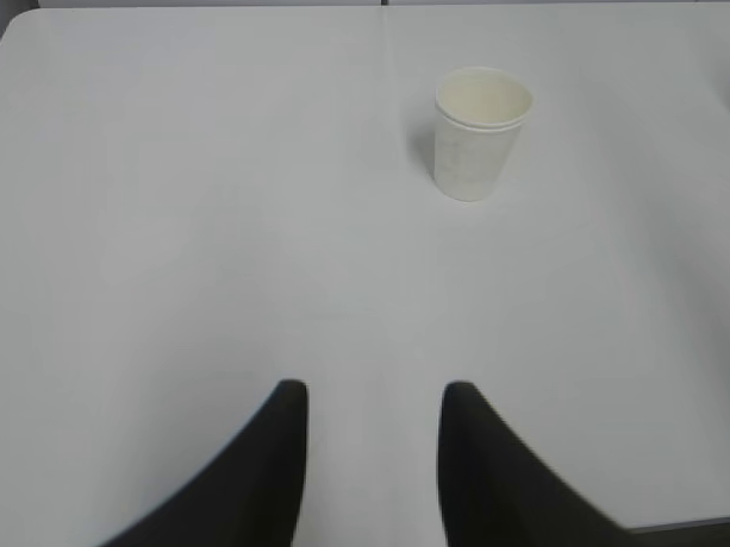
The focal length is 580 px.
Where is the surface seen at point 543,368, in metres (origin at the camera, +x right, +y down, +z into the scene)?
(0.117, 0.062, 0.386)

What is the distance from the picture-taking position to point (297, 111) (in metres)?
0.539

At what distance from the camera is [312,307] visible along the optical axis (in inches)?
16.07

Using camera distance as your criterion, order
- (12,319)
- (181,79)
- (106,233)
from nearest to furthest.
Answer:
1. (12,319)
2. (106,233)
3. (181,79)

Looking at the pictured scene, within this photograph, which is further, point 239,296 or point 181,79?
point 181,79

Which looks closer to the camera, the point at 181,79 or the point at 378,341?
the point at 378,341

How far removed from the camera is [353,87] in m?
0.564

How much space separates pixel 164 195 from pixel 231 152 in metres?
0.070

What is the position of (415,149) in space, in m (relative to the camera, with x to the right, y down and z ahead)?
(0.044, -0.110, 0.512)

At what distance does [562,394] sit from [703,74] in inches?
16.48

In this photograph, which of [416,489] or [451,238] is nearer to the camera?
[416,489]

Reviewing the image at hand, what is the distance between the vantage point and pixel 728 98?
571 millimetres

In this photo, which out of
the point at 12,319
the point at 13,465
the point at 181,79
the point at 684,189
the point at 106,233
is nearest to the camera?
the point at 13,465

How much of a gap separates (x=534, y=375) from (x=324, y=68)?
36.8 centimetres

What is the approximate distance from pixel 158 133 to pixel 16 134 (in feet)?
0.388

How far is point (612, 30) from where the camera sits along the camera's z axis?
0.640 m

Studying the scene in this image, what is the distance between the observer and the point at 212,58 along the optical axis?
584mm

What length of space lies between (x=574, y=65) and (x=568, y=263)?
266 mm

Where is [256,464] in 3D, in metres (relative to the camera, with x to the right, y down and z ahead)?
(-0.016, 0.028, 0.086)

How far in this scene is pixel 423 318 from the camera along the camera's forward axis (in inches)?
15.98

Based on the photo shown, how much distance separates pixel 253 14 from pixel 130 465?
0.492 metres

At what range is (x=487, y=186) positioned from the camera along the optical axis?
463 millimetres

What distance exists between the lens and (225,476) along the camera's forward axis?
0.273ft
